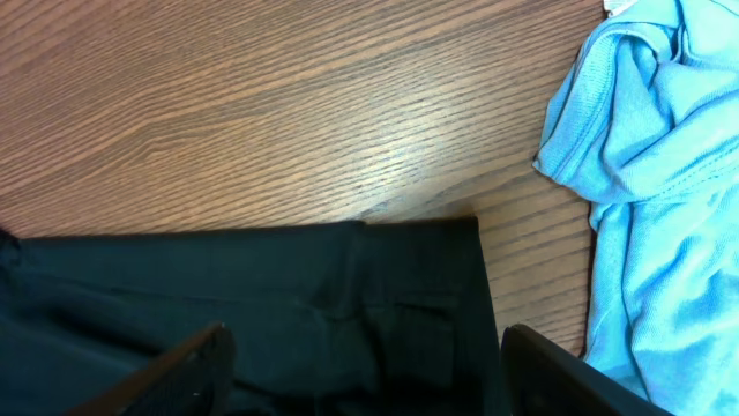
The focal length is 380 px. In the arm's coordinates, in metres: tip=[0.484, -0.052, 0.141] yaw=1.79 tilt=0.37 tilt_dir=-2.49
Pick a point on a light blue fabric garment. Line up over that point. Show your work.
Light blue fabric garment: at (640, 139)
Spot straight below the gripper: (404, 241)
Gap right in the image ≈ 0.114 m
Gap up in the image ≈ 0.060 m
Image right, in the arm's axes = (cos(yaw), sin(yaw)) = (cos(1.79), sin(1.79)) = (-0.217, 0.976)
Image up, in the arm's axes = (-sin(yaw), cos(yaw)) = (-0.976, -0.217)
Move = gap right * image right + gap up * image up = 0.114 * (-0.217, 0.976) + 0.060 * (-0.976, -0.217) = (-0.083, 0.098) m
Target = tip + move = (0.484, -0.052) + (-0.083, 0.098) = (0.401, 0.046) m
Distance to move = sqrt((-0.083)^2 + 0.098^2) = 0.128 m
Lined up already (within 0.02 m)? 0.128 >= 0.02, so no
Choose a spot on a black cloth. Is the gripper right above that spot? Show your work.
Black cloth: at (350, 301)
Spot straight below the gripper: (404, 241)
Gap right in the image ≈ -0.035 m
Gap up in the image ≈ -0.041 m
Image right, in the arm's axes = (cos(yaw), sin(yaw)) = (cos(1.79), sin(1.79)) = (-0.217, 0.976)
Image up, in the arm's axes = (-sin(yaw), cos(yaw)) = (-0.976, -0.217)
Move = gap right * image right + gap up * image up = -0.035 * (-0.217, 0.976) + (-0.041) * (-0.976, -0.217) = (0.048, -0.025) m
Target = tip + move = (0.484, -0.052) + (0.048, -0.025) = (0.532, -0.077) m
Distance to move = sqrt(0.048^2 + (-0.025)^2) = 0.054 m
Lined up (within 0.02 m)? 0.054 >= 0.02, so no
